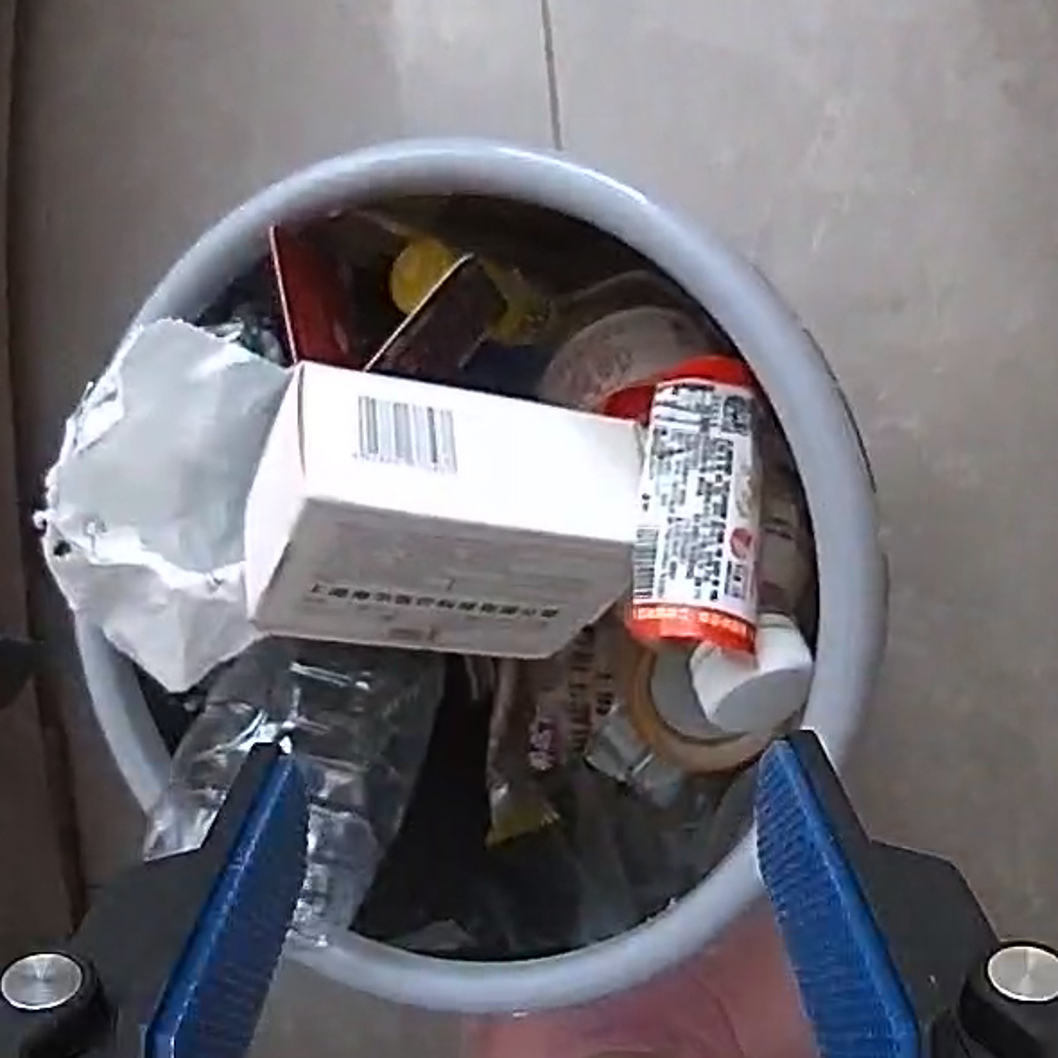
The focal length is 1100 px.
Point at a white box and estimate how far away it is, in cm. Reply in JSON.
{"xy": [407, 513], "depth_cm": 24.6}
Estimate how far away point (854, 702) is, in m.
0.246
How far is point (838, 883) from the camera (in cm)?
8.9
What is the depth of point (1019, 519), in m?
0.454
